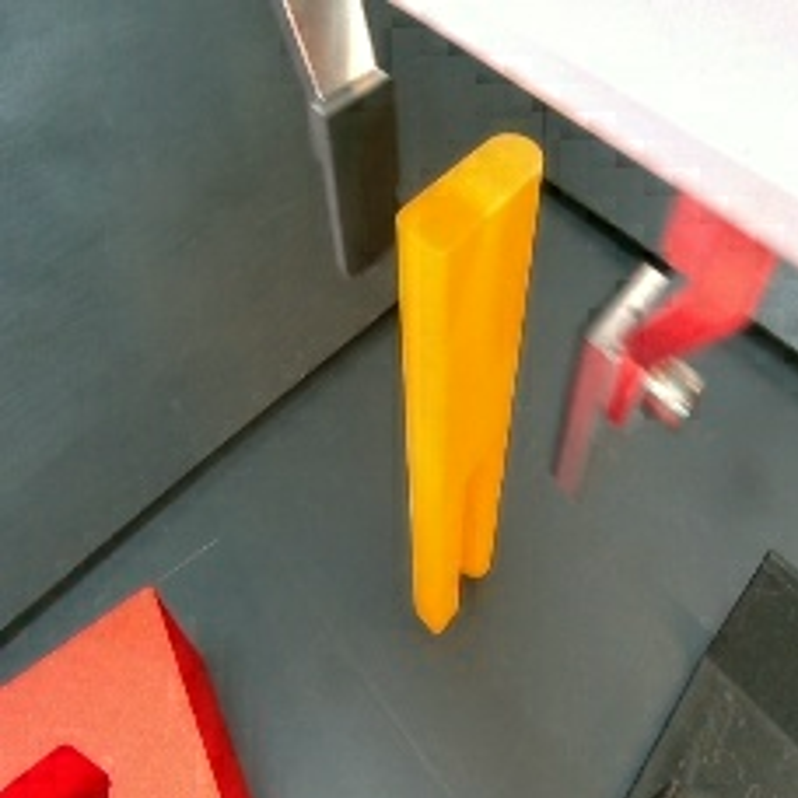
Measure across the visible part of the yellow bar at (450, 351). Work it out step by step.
Physical size ≈ 14.4 cm
Opposite edges: (416, 611), (477, 153)
Apparent size = sqrt((477 - 416)^2 + (611 - 153)^2) = 462 px
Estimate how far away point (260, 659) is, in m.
0.23
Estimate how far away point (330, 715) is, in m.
0.22
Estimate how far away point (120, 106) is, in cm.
23.9
